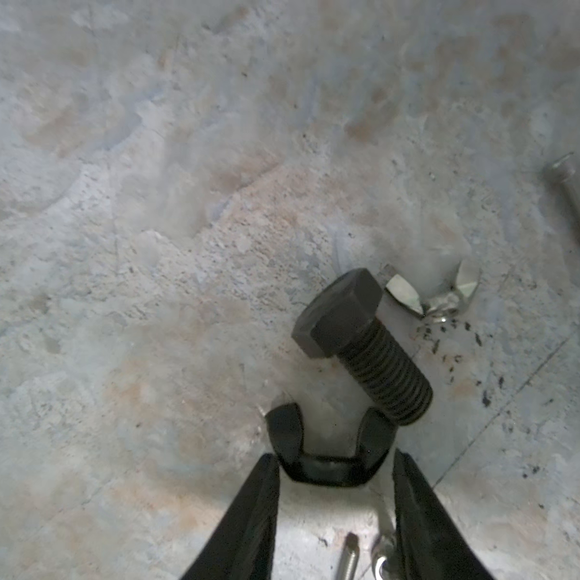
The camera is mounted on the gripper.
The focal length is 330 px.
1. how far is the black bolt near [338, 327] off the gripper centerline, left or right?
right: 0.3 cm
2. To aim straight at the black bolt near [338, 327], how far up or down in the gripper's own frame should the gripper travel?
up: 4.4 cm
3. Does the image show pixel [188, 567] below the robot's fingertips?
yes
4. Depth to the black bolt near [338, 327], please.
8.0 cm
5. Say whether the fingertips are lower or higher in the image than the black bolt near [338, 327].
lower
